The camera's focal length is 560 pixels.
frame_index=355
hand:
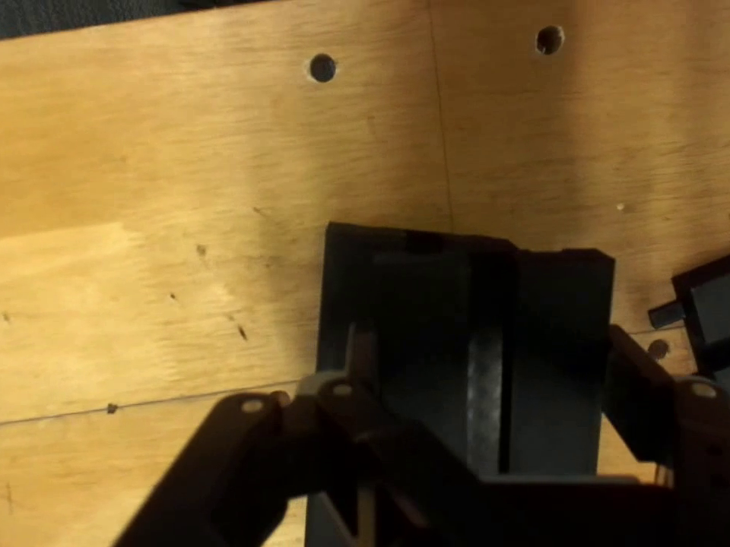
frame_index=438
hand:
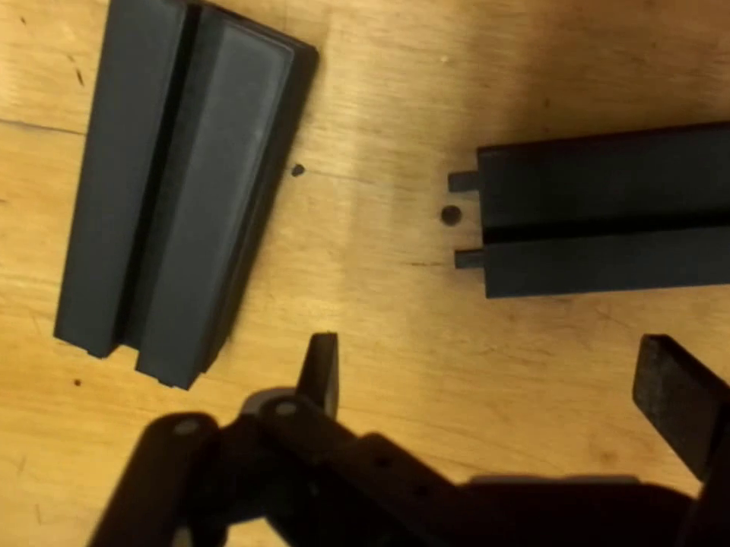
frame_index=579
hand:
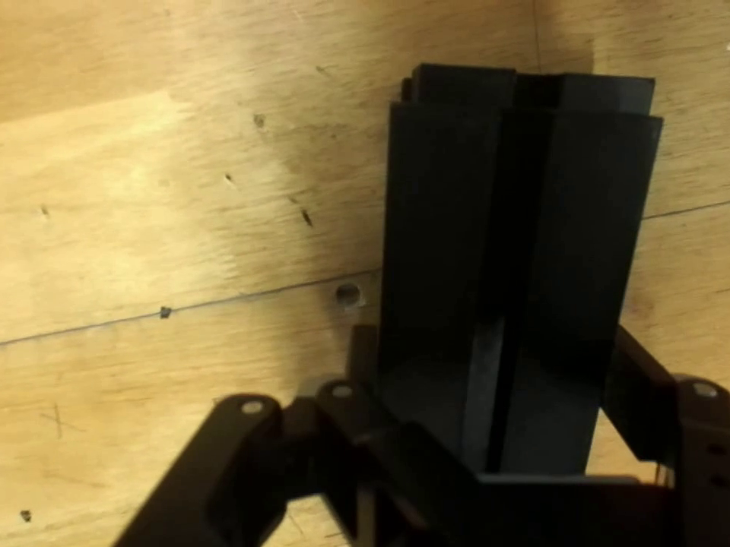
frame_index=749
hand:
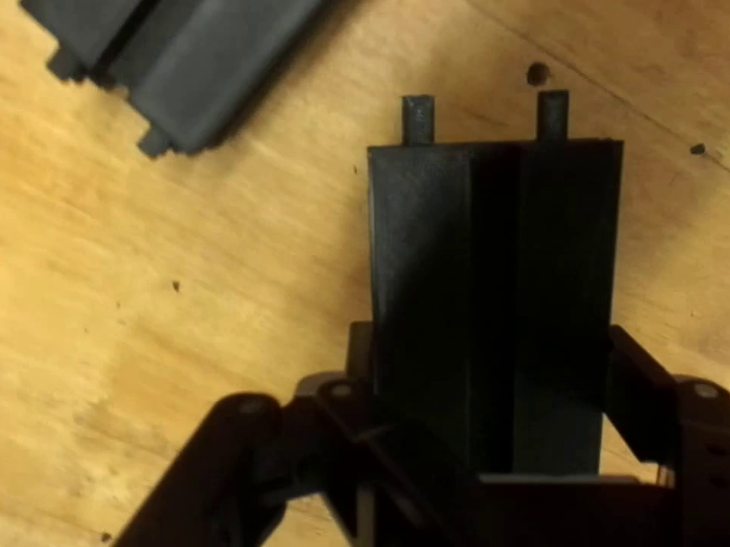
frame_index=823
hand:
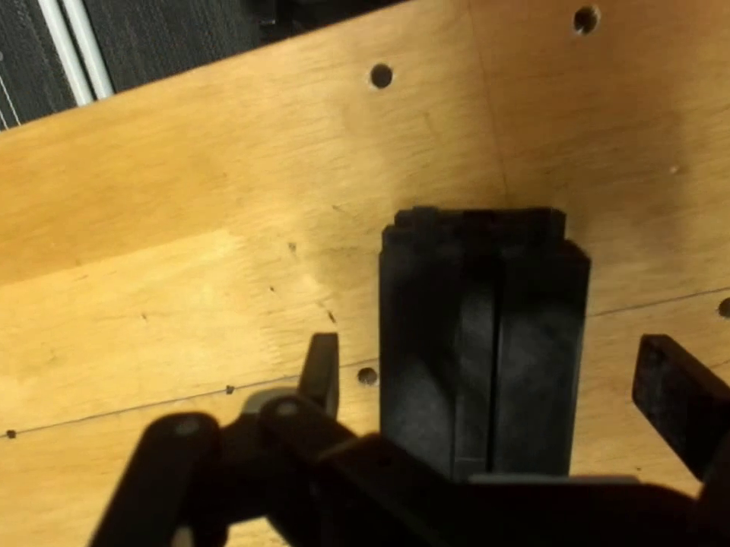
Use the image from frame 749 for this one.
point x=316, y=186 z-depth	241 mm
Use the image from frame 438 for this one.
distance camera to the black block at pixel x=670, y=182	214 mm
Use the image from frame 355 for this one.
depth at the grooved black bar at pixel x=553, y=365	152 mm
